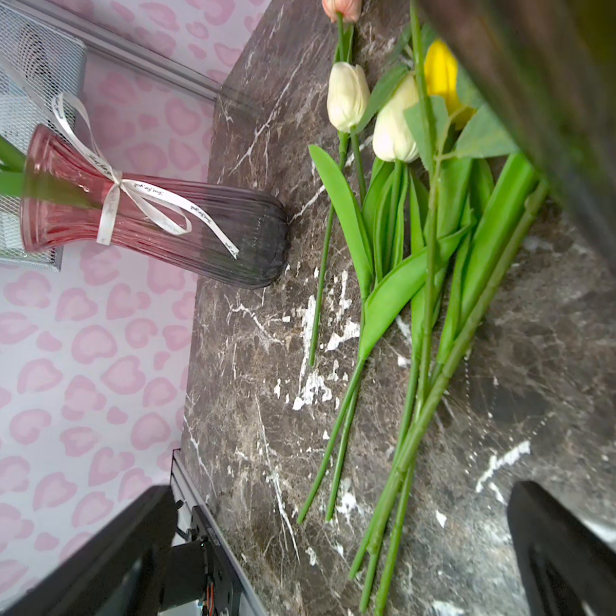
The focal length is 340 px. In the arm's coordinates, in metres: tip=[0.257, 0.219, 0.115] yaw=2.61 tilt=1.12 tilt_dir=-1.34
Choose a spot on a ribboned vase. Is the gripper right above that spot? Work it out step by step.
Ribboned vase: pixel (144, 224)
Going straight down, the gripper lands at: (534, 468)
Offset right in the picture ≈ -0.245 m
Offset up in the picture ≈ 0.169 m
Picture right, in the arm's axes = (cos(yaw), sin(yaw)) = (cos(2.61), sin(2.61)) = (-0.862, 0.507)
Picture up, in the arm's axes = (-sin(yaw), cos(yaw)) = (-0.507, -0.862)
Move = offset right × picture right + offset up × picture up = -0.245 × (-0.862, 0.507) + 0.169 × (-0.507, -0.862) = (0.126, -0.270) m
Goal = tip + move = (0.257, 0.219) + (0.126, -0.270) = (0.383, -0.051) m
Length of the move = √(0.126² + (-0.270)²) = 0.298 m
Lined up (within 0.02 m)? 0.298 ≥ 0.02, so no
